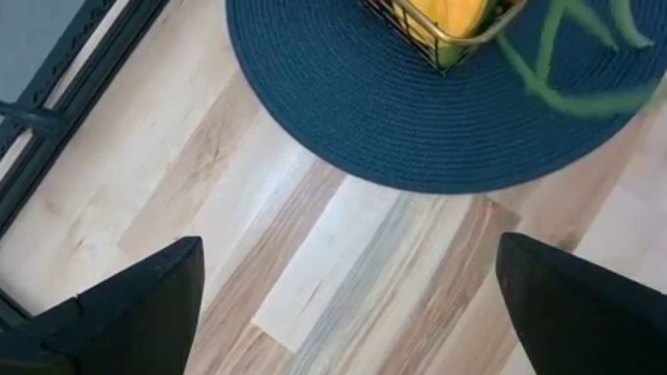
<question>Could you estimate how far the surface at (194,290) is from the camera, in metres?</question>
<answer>0.098 m</answer>
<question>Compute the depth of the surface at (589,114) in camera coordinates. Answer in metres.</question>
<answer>0.386 m</answer>
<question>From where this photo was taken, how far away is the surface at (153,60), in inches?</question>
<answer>16.7 in</answer>
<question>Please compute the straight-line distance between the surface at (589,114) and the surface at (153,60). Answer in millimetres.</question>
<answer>367 mm</answer>
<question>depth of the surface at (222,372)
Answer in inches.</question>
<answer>15.0 in</answer>
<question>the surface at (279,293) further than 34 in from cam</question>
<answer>no</answer>
